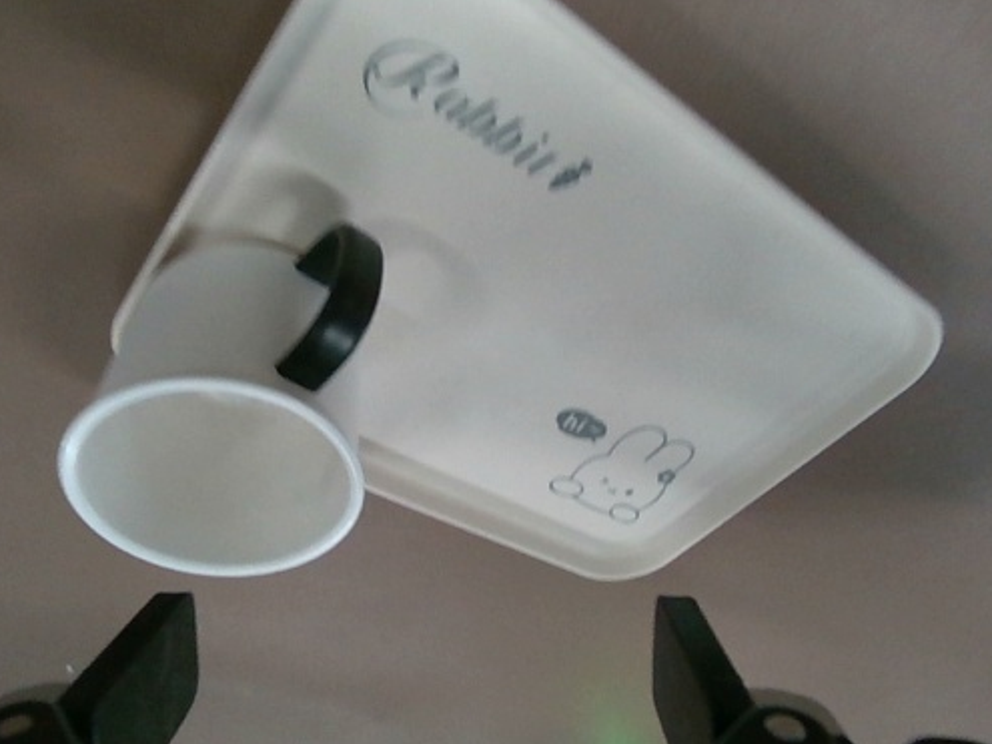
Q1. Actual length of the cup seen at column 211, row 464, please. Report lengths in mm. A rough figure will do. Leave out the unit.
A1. 119

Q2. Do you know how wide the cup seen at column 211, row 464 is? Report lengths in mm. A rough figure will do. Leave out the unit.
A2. 78

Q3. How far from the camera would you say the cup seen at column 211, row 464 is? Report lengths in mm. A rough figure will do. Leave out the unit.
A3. 299

